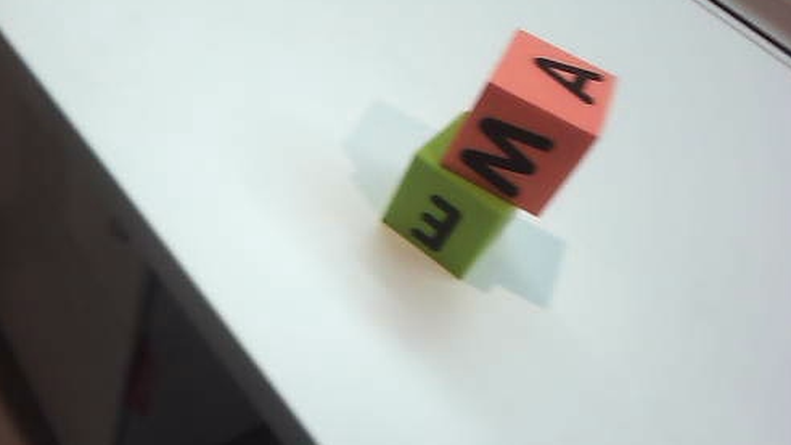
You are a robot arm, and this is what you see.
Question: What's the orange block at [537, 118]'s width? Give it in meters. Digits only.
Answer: 0.05

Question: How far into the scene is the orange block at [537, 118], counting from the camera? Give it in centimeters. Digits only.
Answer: 29

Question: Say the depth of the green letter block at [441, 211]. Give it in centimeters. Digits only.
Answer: 34

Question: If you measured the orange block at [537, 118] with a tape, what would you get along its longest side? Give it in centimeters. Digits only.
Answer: 7

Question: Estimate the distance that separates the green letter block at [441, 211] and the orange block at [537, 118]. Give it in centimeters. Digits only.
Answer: 7

